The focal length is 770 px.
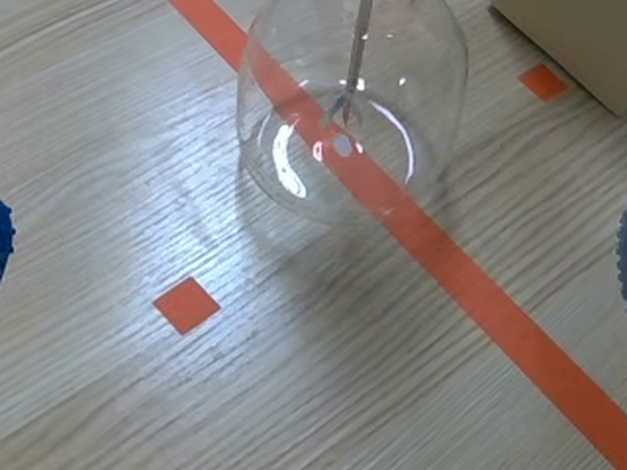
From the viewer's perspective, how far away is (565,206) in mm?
362

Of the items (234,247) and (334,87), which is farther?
(234,247)

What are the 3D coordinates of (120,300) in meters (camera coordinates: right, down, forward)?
(-0.079, 0.027, 0.313)

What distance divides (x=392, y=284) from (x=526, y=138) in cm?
11.0

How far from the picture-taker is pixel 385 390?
12.08 inches

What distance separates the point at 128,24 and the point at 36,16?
0.049 meters

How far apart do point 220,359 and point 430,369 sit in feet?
0.272

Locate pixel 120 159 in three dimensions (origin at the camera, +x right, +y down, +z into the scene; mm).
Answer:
(-89, -35, 348)

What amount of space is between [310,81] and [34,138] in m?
0.146

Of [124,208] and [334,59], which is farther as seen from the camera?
[124,208]

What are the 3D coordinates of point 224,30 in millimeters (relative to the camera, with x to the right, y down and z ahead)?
(-47, -108, 397)

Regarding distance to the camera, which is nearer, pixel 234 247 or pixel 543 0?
pixel 234 247

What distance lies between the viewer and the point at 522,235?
35.1cm

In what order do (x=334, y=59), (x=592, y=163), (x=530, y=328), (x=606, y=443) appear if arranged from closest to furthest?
(x=334, y=59) → (x=606, y=443) → (x=530, y=328) → (x=592, y=163)

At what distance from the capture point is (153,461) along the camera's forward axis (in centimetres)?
28.3

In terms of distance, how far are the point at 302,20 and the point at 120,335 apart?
0.142m

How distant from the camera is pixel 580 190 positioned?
0.367 meters

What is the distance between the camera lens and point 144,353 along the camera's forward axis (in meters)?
0.303

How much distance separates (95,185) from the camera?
34.0cm

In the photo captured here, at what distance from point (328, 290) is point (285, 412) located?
5.5cm

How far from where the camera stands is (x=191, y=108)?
0.367 meters

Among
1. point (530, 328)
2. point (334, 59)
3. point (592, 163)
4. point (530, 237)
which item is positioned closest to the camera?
point (334, 59)

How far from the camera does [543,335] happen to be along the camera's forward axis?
12.85 inches
